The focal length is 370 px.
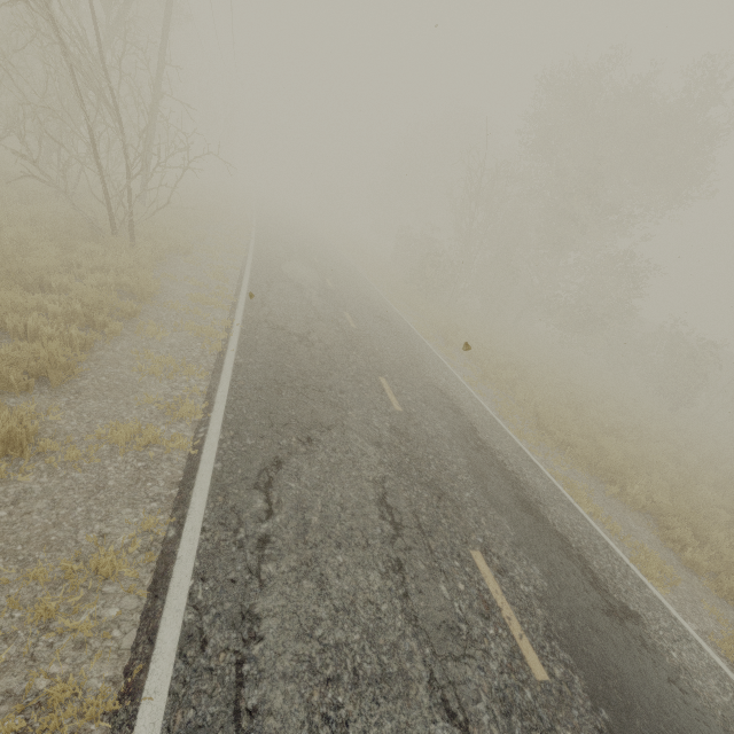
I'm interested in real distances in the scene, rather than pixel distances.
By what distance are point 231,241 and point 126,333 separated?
40.5 feet

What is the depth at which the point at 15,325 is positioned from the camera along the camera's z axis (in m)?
5.71

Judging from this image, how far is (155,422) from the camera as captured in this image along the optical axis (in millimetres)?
5301

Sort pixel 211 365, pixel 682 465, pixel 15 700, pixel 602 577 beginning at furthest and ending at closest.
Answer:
pixel 682 465 > pixel 211 365 > pixel 602 577 > pixel 15 700

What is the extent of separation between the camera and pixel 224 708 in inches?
107

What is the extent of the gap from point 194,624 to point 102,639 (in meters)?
0.67

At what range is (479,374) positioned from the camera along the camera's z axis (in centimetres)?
1412

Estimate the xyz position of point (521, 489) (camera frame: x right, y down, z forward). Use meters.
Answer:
(3.03, 2.40, 7.20)

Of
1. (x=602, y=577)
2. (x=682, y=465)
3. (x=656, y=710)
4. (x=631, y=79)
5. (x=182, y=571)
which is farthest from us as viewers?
(x=631, y=79)

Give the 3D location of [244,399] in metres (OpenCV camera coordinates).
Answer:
(-2.11, 0.57, 6.35)

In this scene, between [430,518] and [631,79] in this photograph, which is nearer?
[430,518]

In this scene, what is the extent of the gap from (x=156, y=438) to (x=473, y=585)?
448 cm

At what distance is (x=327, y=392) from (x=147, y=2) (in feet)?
92.7

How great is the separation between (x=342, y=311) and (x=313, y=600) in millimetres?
10866

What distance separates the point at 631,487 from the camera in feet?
31.1

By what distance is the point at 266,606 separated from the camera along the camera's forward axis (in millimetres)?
3459

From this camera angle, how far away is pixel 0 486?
3691mm

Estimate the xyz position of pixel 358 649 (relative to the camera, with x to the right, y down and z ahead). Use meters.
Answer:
(-0.08, 2.62, 3.40)

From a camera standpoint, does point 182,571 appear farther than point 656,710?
No

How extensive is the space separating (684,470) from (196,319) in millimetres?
16497

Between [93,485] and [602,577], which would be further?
[602,577]

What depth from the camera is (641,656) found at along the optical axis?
462cm
